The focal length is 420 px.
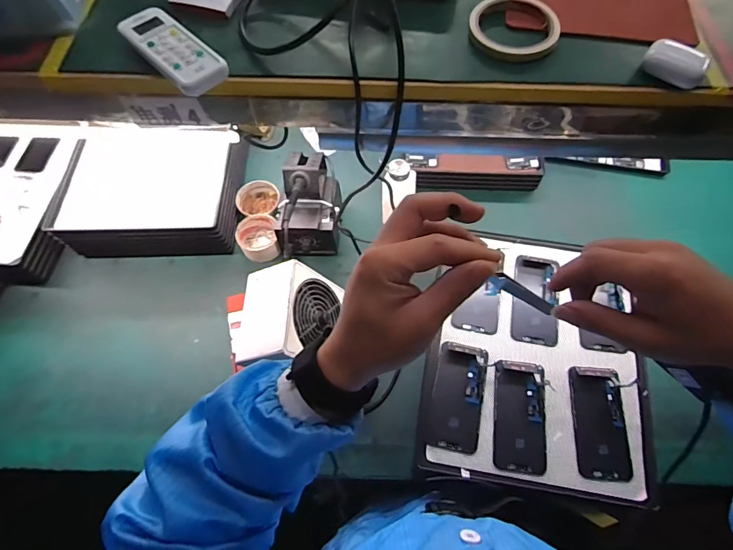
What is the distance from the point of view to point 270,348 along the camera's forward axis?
21.85 inches

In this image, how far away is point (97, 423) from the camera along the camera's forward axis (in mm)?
764

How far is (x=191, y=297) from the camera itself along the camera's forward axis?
852 millimetres

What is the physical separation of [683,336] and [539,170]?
2.335ft

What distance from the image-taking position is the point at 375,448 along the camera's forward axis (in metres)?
0.69

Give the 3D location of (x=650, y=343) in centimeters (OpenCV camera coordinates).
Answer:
(18.3, 4.4, 25.5)

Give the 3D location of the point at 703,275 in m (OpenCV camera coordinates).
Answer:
(0.211, 0.000, 0.246)

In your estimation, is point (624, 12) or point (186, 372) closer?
point (624, 12)

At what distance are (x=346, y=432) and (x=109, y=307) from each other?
735mm

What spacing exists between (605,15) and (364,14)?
0.876ft

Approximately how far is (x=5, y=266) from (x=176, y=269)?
0.909ft

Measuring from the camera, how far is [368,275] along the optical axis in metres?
0.26

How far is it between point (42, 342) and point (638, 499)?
3.267 ft

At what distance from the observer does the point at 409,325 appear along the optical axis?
259mm

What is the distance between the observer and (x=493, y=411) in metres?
0.57

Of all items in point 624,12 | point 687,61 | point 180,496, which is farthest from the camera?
point 624,12

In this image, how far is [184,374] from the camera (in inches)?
30.99

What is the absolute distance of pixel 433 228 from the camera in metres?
0.29

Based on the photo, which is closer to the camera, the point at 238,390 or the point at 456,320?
the point at 238,390

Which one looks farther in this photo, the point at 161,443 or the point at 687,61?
the point at 687,61

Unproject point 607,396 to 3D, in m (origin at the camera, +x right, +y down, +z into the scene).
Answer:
(0.338, 0.169, 0.560)

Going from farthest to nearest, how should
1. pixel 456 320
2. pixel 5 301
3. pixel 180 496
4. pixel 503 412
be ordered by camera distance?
pixel 5 301, pixel 456 320, pixel 503 412, pixel 180 496

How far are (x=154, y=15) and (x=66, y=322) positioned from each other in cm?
63.3
